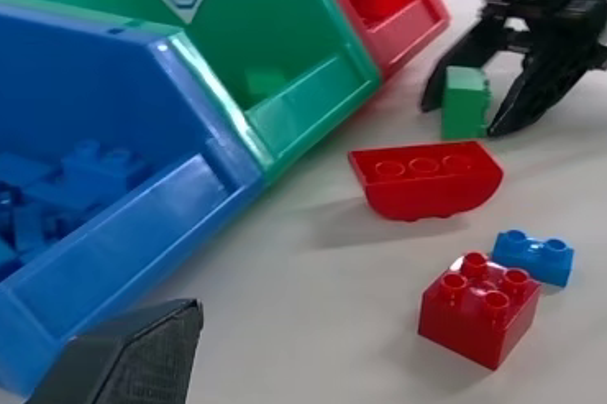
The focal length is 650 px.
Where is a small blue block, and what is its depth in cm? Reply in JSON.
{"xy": [545, 258], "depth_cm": 25.2}
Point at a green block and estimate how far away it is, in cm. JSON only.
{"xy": [468, 97], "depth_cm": 34.2}
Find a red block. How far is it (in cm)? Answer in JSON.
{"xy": [479, 307], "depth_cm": 21.4}
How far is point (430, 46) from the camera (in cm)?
45.6
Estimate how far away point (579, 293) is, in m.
0.248
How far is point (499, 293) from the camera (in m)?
0.216
